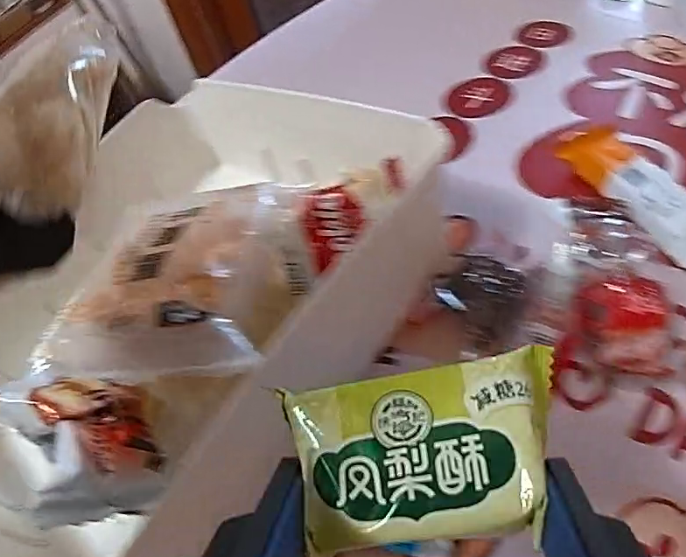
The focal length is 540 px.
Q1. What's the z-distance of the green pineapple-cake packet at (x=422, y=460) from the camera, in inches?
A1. 4.3 in

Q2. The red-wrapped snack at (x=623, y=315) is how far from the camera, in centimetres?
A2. 22.5 cm

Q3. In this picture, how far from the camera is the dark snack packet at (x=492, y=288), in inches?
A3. 11.0 in

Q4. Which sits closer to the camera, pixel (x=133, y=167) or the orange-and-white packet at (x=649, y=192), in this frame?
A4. the orange-and-white packet at (x=649, y=192)

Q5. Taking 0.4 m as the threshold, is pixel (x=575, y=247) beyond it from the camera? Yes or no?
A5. no

